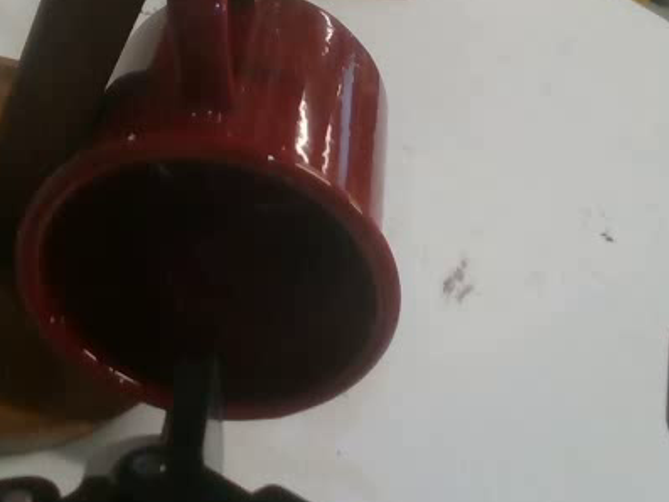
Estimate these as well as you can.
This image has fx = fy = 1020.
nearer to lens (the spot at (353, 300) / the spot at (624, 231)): The spot at (353, 300).
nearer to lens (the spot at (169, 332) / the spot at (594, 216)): The spot at (169, 332).
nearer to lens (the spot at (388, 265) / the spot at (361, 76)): The spot at (388, 265).
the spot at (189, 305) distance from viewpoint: 12.3 inches.
